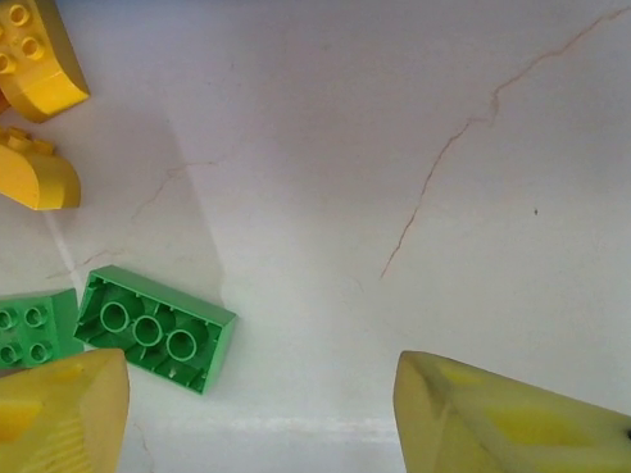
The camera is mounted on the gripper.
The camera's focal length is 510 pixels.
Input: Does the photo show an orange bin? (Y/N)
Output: N
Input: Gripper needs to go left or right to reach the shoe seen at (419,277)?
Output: no shoe in view
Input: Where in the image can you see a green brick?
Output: (157,331)
